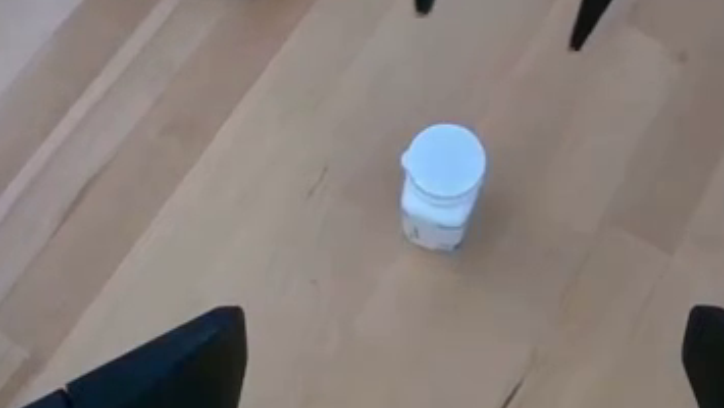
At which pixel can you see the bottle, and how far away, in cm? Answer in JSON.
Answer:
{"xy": [441, 186], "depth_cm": 32.1}

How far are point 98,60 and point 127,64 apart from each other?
0.066 ft

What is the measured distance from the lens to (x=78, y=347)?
395 millimetres

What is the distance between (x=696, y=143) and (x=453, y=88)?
15.7 cm

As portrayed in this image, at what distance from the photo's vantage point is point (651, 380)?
36.1 centimetres

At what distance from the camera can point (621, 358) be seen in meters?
0.366

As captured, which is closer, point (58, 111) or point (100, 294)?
point (100, 294)

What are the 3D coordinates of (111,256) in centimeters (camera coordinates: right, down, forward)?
(-15.3, 3.2, 41.3)

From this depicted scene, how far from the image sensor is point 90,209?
42.4 centimetres

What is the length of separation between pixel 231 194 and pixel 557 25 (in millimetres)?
242

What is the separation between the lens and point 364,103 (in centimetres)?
43.3

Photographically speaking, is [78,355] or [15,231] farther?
[15,231]

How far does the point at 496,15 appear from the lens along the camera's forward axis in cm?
44.6

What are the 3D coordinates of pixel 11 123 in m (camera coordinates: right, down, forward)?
(-0.230, -0.053, 0.448)

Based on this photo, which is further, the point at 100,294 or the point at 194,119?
the point at 194,119

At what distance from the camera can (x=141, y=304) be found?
401 mm

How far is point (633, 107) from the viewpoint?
416 mm

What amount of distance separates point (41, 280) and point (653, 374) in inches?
14.47
